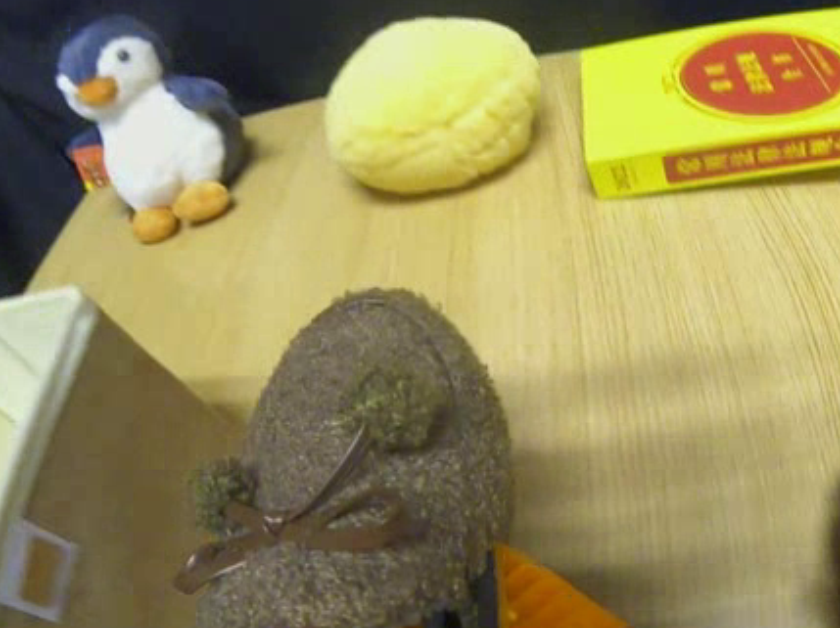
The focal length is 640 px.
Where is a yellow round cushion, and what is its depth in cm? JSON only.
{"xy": [431, 104], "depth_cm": 41.7}
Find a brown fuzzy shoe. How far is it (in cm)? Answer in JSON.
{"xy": [355, 472], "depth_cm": 12.6}
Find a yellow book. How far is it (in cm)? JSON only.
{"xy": [762, 96], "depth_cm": 39.0}
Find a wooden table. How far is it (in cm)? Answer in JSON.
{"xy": [721, 347], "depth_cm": 33.4}
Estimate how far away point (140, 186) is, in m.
0.524
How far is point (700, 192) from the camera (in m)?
0.415
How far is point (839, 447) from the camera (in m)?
0.275
